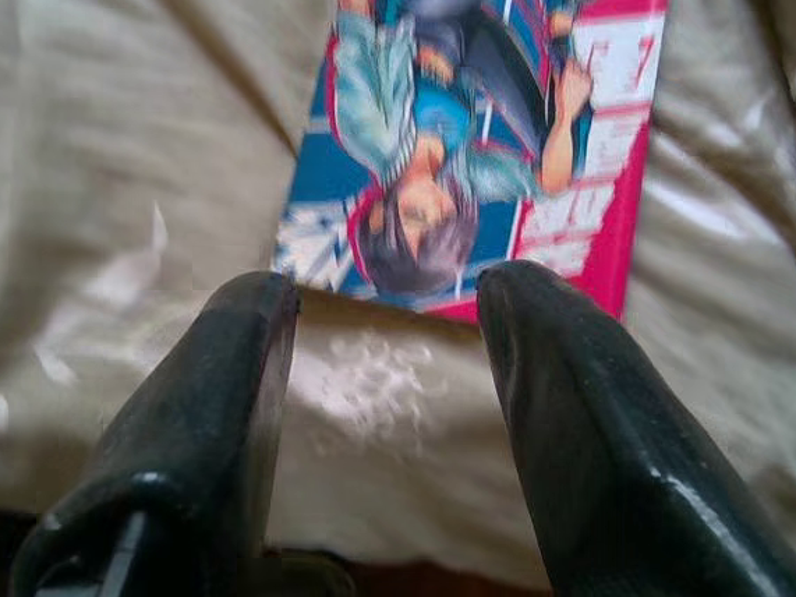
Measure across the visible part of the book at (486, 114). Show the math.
Real span ~ 14.2 cm
Edges: (316, 90), (646, 138)
Apparent span = sqrt((646 - 316)**2 + (138 - 90)**2) = 333 px
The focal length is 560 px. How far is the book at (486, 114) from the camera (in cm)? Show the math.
Distance from the camera = focal length * real span / apparent span = 560 * 14.2 / 333 = 23.9 cm
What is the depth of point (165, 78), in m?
0.235
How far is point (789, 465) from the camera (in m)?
0.224
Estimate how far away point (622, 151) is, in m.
0.235
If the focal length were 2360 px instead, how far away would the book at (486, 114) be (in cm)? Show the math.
Distance from the camera = focal length * real span / apparent span = 2360 * 14.2 / 333 = 100.6 cm
